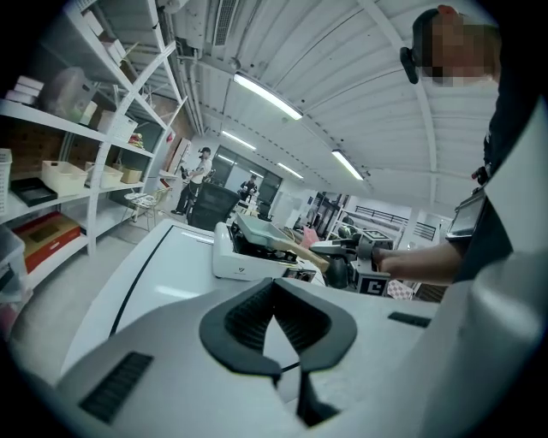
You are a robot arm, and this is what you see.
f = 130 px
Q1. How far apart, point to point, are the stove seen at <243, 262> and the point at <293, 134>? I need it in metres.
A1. 3.40

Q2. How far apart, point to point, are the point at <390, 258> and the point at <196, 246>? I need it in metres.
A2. 0.51

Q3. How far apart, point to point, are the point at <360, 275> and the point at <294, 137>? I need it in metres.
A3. 3.53

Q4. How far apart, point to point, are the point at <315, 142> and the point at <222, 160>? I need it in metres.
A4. 3.16

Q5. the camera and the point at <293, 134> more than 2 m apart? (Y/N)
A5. Y

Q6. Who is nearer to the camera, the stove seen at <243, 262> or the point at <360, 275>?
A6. point at <360, 275>

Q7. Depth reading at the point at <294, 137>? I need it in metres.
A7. 2.95

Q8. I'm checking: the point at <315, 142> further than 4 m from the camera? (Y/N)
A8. N

